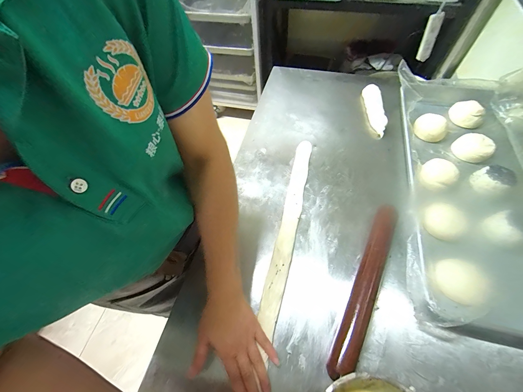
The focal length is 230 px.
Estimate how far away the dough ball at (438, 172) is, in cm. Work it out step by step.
Opposite edges: (418, 173), (459, 173)
True size ≈ 9.1 cm
Size in the image = 459 - 418 = 41 px
Distance from the camera = focal length · true size / size in the image = 230 · 9.1 / 41 = 51.0 cm
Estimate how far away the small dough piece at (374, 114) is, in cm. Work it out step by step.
Opposite edges: (368, 84), (381, 138)
True size ≈ 15.5 cm
Size in the image = √((381 - 368)² + (138 - 84)²) = 56 px
Distance from the camera = focal length · true size / size in the image = 230 · 15.5 / 56 = 63.7 cm
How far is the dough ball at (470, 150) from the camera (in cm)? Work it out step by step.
Opposite edges: (450, 148), (496, 148)
True size ≈ 10.7 cm
Size in the image = 496 - 450 = 46 px
Distance from the camera = focal length · true size / size in the image = 230 · 10.7 / 46 = 53.5 cm
